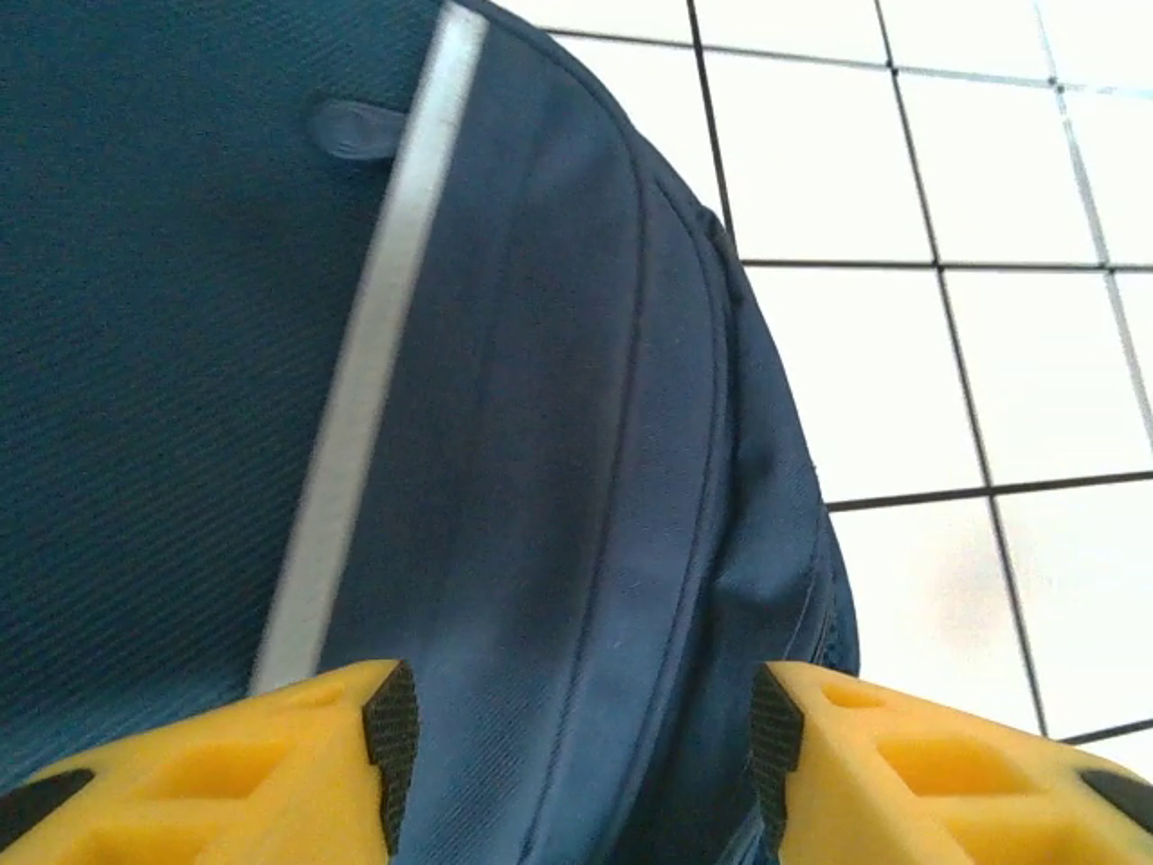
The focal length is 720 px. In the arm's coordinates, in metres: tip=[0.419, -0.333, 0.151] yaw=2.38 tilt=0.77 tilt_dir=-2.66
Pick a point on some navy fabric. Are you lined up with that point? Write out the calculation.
Navy fabric: at (541, 541)
Where the gripper would land if lowered straight down: (496, 668)
Error right in the picture ~ 0.009 m
Error up in the picture ~ 0.027 m
Picture right, in the arm's axes = (cos(yaw), sin(yaw)) = (cos(2.38), sin(2.38)) = (-0.724, 0.690)
Picture up, in the arm's axes = (-sin(yaw), cos(yaw)) = (-0.690, -0.724)
Move = error right * picture right + error up * picture up = 0.009 * (-0.724, 0.690) + 0.027 * (-0.690, -0.724) = (-0.025, -0.013) m
Target = tip + move = (0.419, -0.333) + (-0.025, -0.013) = (0.394, -0.346) m
Length of the move = sqrt((-0.025)**2 + (-0.013)**2) = 0.028 m
Lined up (within 0.02 m)? 0.028 >= 0.02, so no
